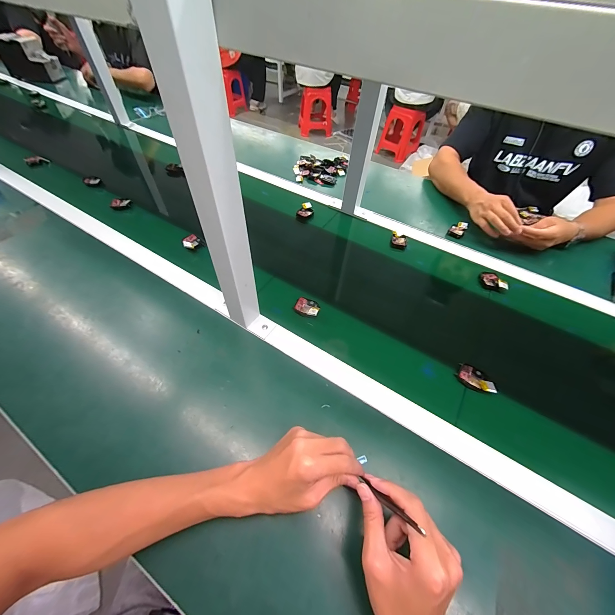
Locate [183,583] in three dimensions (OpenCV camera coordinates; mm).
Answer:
(-133, 296, 281)

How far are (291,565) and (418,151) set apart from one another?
9.194 feet

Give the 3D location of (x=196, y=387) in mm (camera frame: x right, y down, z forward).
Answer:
(-172, 125, 407)

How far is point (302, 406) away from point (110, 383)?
29.9 centimetres

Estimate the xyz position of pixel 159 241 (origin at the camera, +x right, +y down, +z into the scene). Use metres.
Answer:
(-0.326, -0.146, 0.578)

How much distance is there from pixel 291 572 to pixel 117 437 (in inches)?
10.93

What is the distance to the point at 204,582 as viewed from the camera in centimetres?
28.4

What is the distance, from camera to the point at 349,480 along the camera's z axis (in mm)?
307

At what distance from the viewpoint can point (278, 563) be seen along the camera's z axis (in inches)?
11.70

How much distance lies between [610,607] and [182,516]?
47.9cm

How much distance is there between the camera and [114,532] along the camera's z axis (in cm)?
26.7

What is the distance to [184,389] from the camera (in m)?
0.406

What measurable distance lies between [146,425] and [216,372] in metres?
0.115

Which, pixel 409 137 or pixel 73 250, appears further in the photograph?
pixel 409 137

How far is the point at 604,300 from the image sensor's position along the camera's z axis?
56.0cm

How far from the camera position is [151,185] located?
1157 mm

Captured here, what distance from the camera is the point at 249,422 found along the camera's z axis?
1.244ft

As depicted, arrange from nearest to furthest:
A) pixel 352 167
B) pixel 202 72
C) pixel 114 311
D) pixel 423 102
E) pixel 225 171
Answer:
pixel 202 72 < pixel 225 171 < pixel 114 311 < pixel 352 167 < pixel 423 102

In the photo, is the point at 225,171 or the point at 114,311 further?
the point at 114,311

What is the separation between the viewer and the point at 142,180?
112.9cm

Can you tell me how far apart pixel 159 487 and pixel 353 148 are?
69.1 centimetres

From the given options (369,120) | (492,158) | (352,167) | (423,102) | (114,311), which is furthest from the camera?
(423,102)

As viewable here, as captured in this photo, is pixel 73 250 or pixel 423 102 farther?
pixel 423 102
